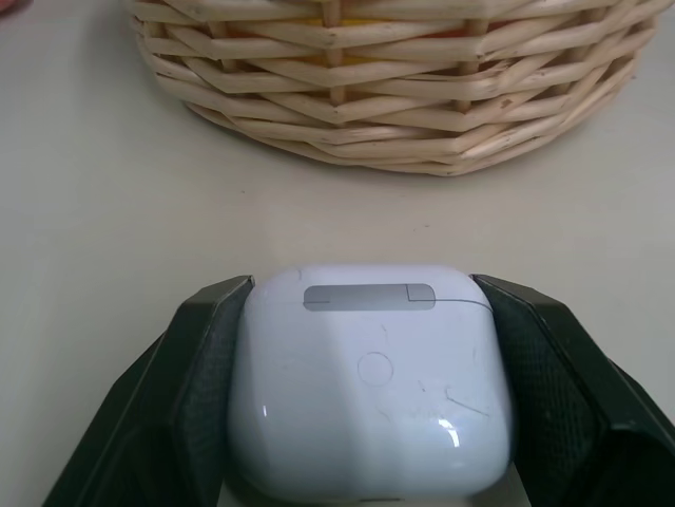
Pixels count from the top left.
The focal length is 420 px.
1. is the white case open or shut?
Shut
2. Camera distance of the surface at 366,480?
About 6.7 centimetres.
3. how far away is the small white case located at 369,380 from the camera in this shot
About 7.2 centimetres.
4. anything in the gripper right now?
Yes, a small white earbud-style case
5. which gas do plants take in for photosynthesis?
Carbon dioxide
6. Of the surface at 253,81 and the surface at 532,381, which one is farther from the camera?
The surface at 253,81.
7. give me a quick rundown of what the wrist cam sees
A glossy white rounded case with a grey hinge strip and some scratches sits between two dark gripper fingers. Behind it is a woven wicker basket on a pale, plain surface. A bit of something red shows at the top left corner.
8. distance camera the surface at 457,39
About 9.6 centimetres.
